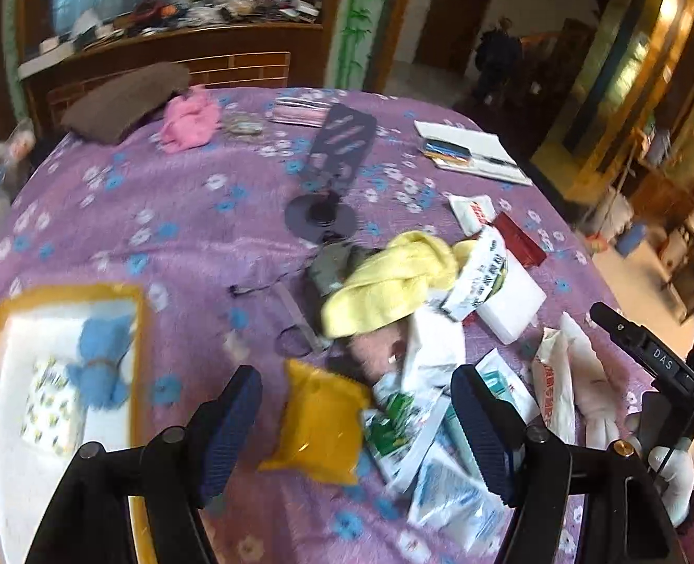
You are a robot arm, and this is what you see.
(1) Along the viewing direction, how far away is the point at (309, 458) (centimetres)?
Solution: roughly 17.1 cm
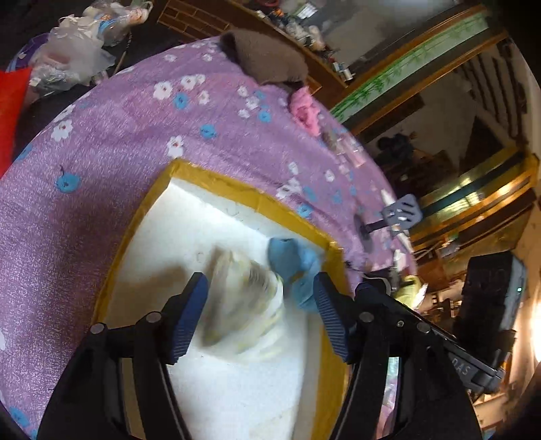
(2) Along the viewing direction, how far away is the point at (396, 204) (centimetres)?
Solution: roughly 33.0 cm
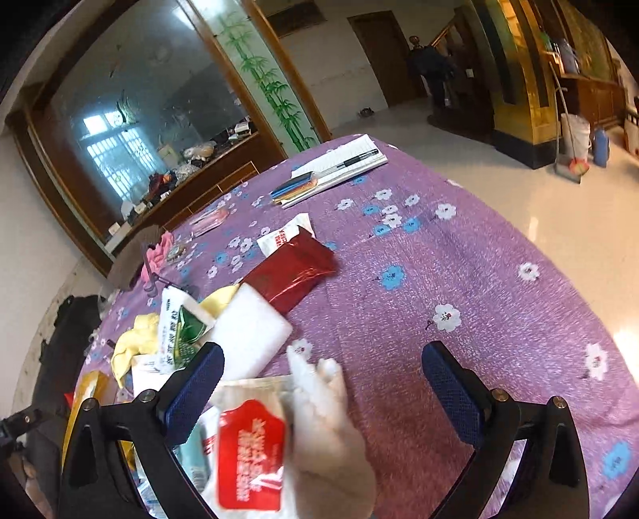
(3) Along the viewing direction, how far away is the point at (139, 148) (centimetres)?
Solution: roughly 101.1 cm
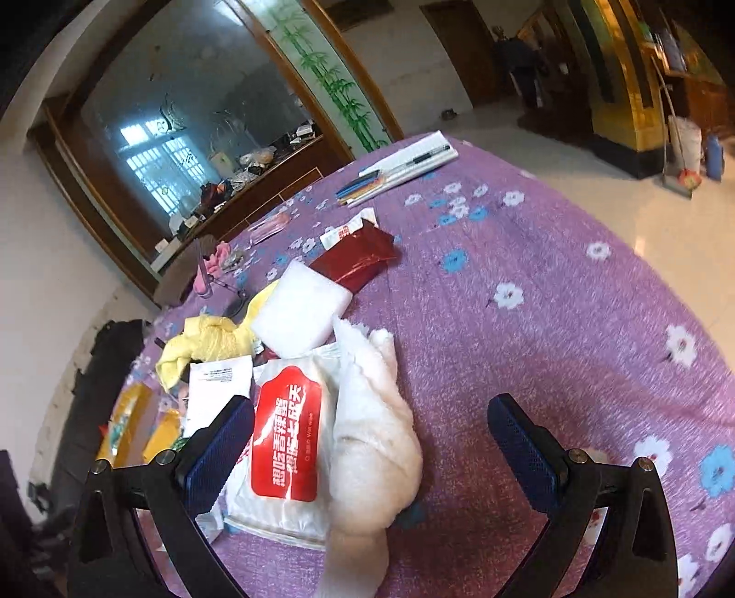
(4) Along the viewing direction, how far away is the point at (415, 329) (centimetres)?
Solution: roughly 19.4 cm
